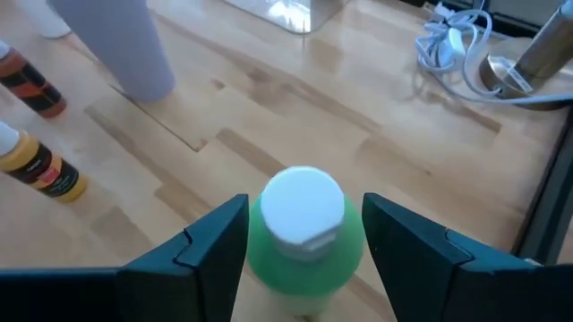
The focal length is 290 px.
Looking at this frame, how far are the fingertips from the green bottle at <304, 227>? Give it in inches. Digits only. 0.8
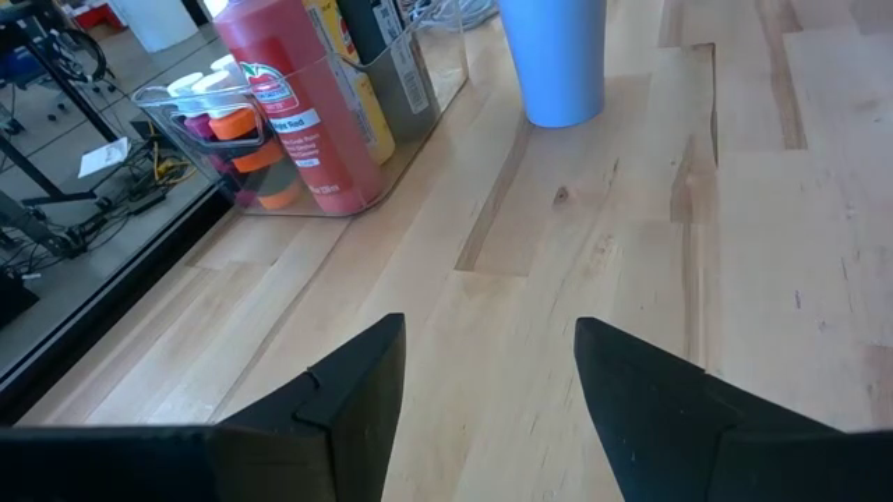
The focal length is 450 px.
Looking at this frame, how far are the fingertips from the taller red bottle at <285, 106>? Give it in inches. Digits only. 8.1
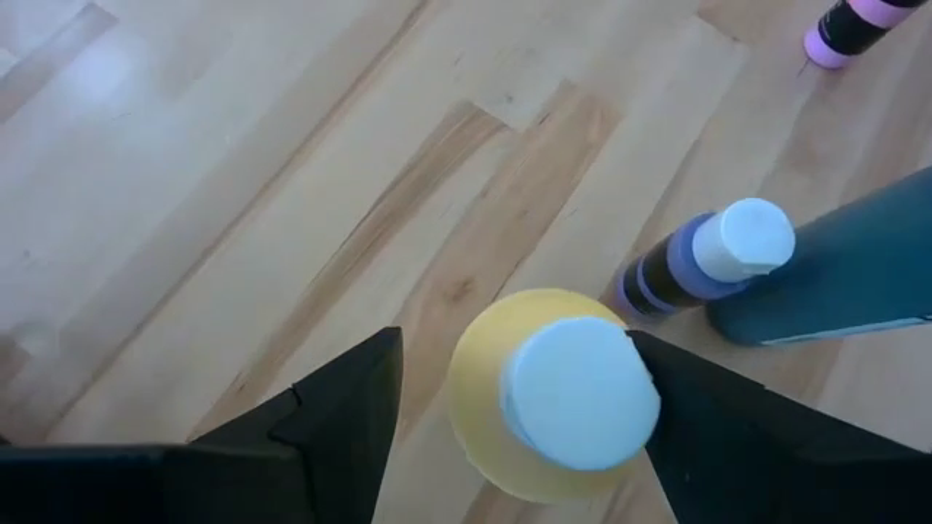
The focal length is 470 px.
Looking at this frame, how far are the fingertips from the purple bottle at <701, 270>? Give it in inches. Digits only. 4.2
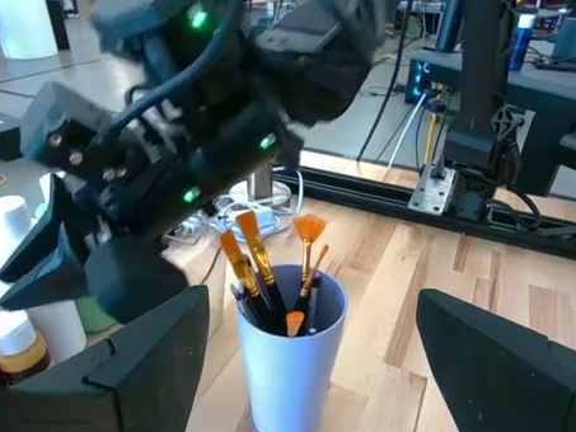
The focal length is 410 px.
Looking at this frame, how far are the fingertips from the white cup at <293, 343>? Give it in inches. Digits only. 6.0
